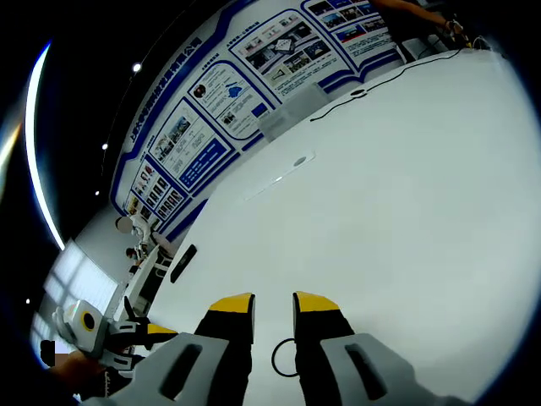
Q1. When you look at this picture and think about how far things are from the camera, which would you say is nearer, point (336,101) or point (368,133)?
A1. point (368,133)

Q2. When you look at this picture and think about how far things are from the camera, which would you say is nearer, point (193,274) or point (200,171)?
A2. point (193,274)

Q3. When you look at this picture and think about how far things are from the camera, which would you say is nearer, point (359,287) or point (418,127)?
A3. point (359,287)

Q4. Measure the straight-line distance from point (368,133) to point (193,274). Give it in cm. No need to be exact.
A4. 57

Q5. If you measured straight from point (357,222) to point (418,127) with a ruler, what would you get, in cm? No need to be exact.
A5. 23

Q6. Distance of point (357,222) from the lens, in cm? No need to be exact.
A6. 20

